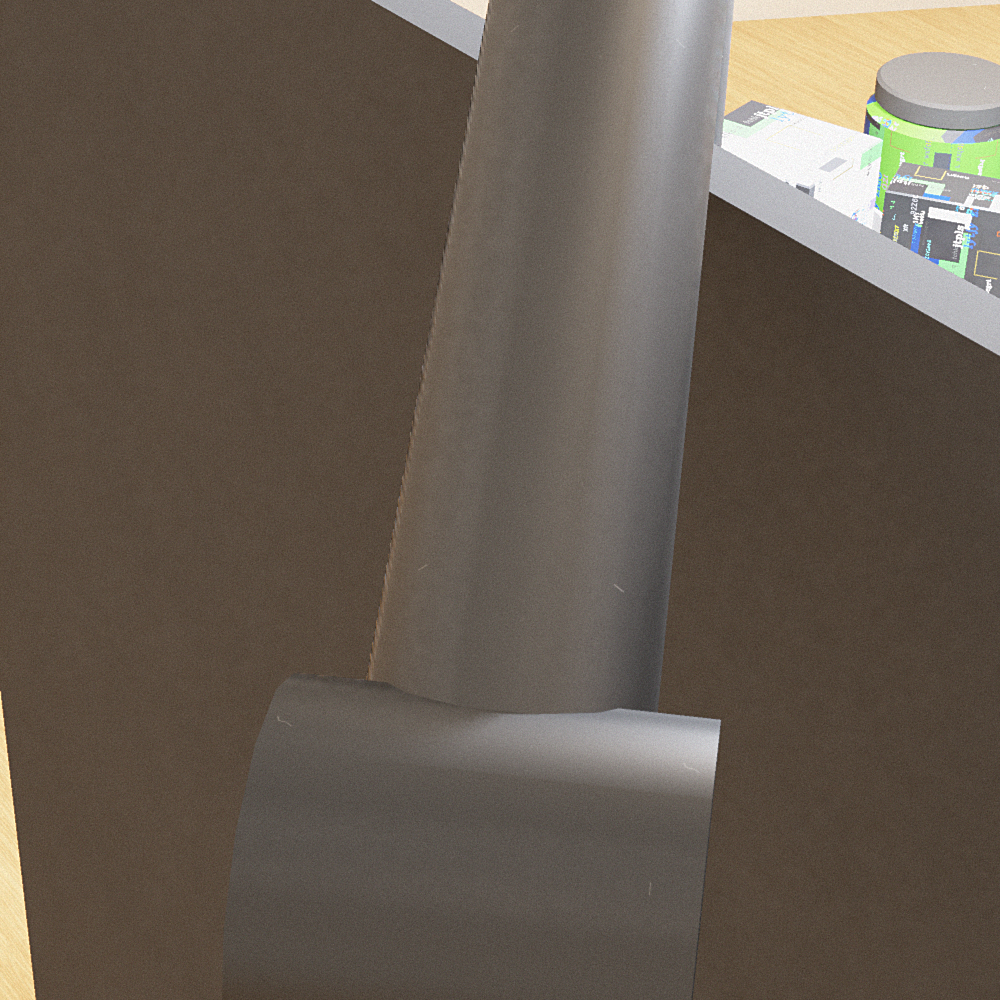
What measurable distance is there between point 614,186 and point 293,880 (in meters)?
0.175

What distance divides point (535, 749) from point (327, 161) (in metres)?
0.367

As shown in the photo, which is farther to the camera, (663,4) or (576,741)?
(663,4)

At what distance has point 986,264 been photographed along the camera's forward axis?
1.109 meters

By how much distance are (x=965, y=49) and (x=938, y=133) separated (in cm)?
287.0

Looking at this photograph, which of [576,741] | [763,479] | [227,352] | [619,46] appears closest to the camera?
[576,741]

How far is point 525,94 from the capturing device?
20.25 inches

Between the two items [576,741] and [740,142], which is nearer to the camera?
[576,741]

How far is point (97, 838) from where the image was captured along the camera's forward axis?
1132 mm

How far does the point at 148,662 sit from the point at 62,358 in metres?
0.137

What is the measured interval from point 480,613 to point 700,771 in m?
0.054

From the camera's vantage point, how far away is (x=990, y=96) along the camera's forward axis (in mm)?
1280

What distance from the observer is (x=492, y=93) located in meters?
0.524

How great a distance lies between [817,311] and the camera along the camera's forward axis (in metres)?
0.564

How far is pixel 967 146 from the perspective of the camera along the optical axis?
127.6cm

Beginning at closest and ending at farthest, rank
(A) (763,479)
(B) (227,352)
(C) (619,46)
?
(C) (619,46), (A) (763,479), (B) (227,352)

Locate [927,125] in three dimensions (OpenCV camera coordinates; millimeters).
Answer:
(236, -207, 1276)

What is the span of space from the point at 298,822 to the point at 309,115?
1.258 ft

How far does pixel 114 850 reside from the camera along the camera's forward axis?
3.663 feet

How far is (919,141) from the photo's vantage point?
1279mm

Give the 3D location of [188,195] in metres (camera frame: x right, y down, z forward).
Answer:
(-0.112, -0.109, 0.830)

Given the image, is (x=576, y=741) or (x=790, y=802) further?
(x=790, y=802)

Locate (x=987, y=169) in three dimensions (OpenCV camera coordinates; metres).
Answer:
(0.271, -0.184, 1.288)
